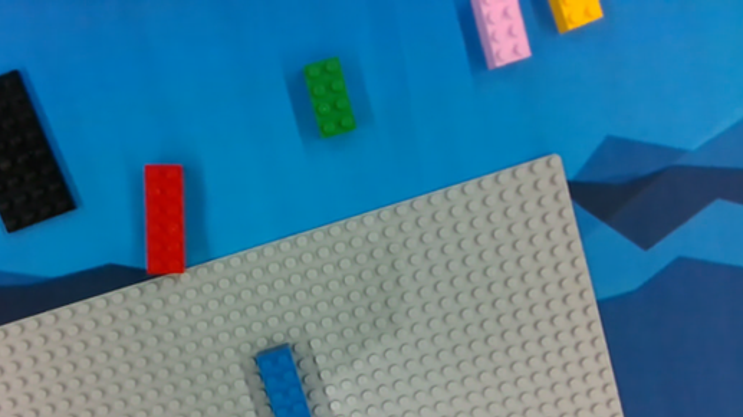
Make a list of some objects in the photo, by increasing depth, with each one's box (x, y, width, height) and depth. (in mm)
1. red lego brick: [144, 165, 41, 110]; 283 mm
2. green lego brick: [305, 58, 51, 80]; 284 mm

